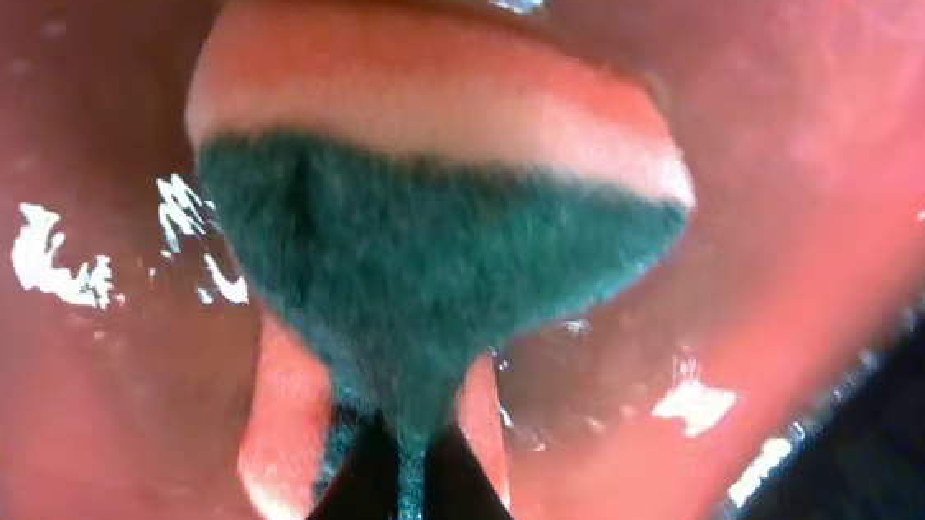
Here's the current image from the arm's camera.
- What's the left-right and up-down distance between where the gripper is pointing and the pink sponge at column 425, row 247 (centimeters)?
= right by 0.3; up by 4.2
